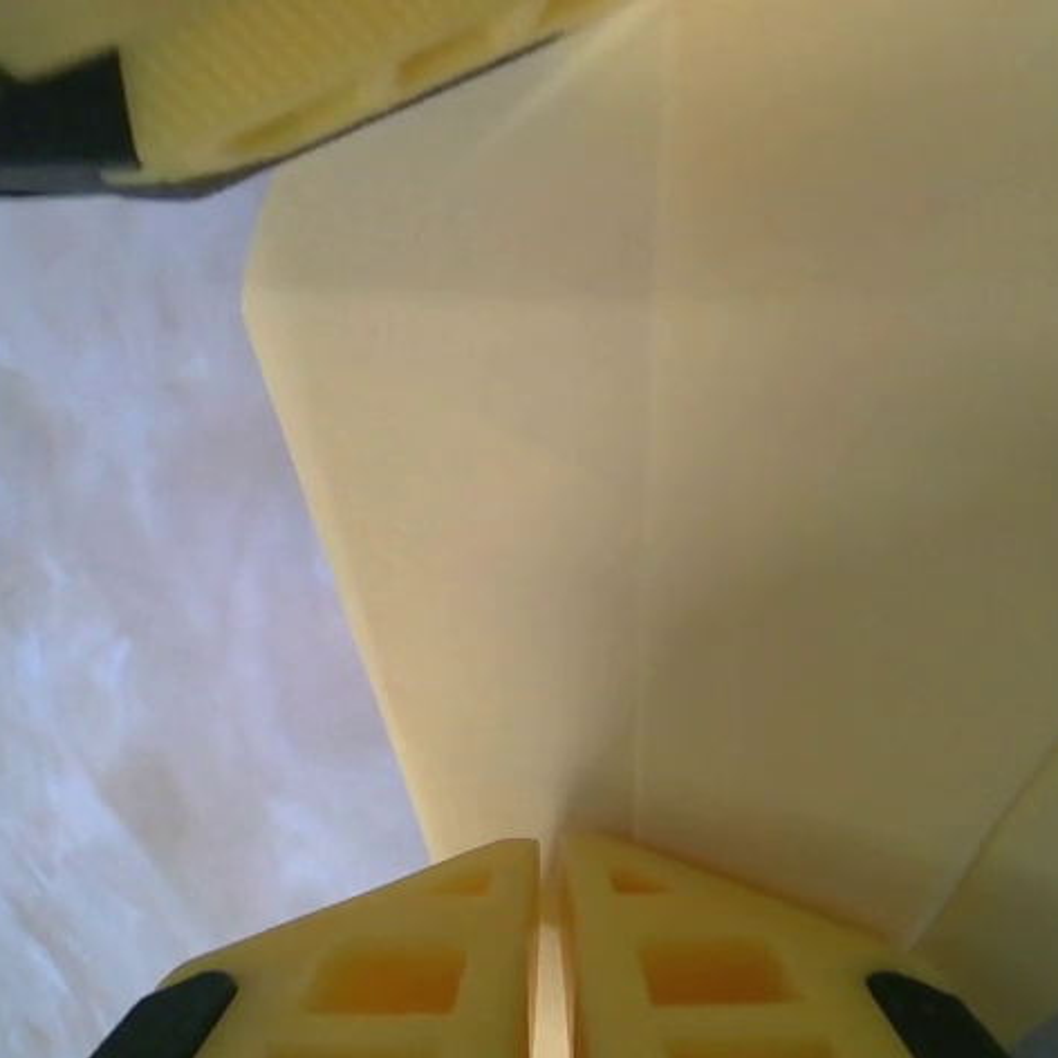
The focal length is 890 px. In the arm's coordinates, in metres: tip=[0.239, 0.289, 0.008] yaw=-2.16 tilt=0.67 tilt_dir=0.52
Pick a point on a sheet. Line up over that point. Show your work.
Sheet: pixel (841, 449)
Where the gripper would land: (560, 877)
Offset right in the image ≈ 0.028 m
Offset up in the image ≈ 0.046 m
Image right, in the arm's axes = (cos(yaw), sin(yaw)) = (cos(-2.16), sin(-2.16)) = (-0.556, -0.831)
Image up, in the arm's axes = (-sin(yaw), cos(yaw)) = (0.831, -0.556)
Move = offset right × image right + offset up × image up = 0.028 × (-0.556, -0.831) + 0.046 × (0.831, -0.556) = (0.023, -0.049) m
Target = tip + move = (0.239, 0.289) + (0.023, -0.049) = (0.262, 0.240) m
Length of the move = √(0.023² + (-0.049)²) = 0.054 m
Already lined up (within 0.02 m)? 0.054 ≥ 0.02, so no
